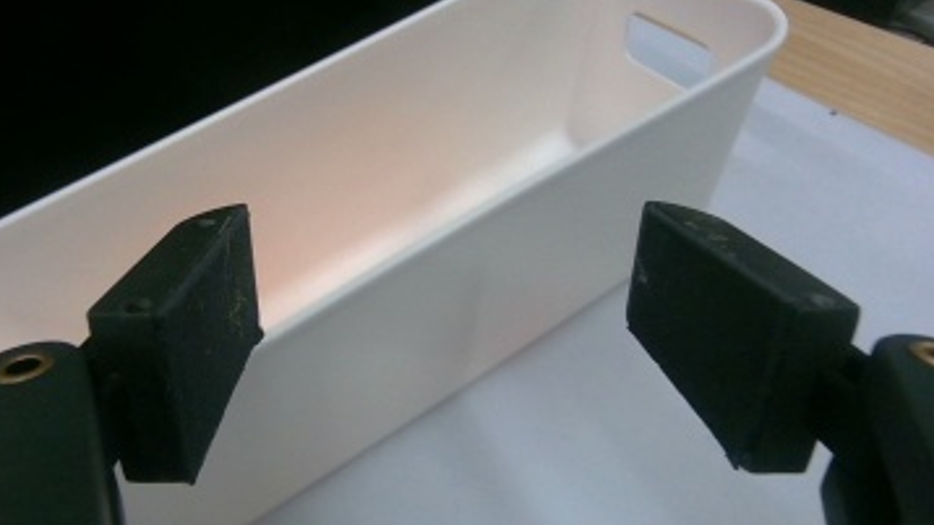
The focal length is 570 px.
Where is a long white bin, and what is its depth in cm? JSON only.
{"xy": [444, 168], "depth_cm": 26.1}
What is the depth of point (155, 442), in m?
0.076
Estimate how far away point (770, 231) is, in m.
0.237
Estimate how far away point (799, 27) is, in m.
0.351
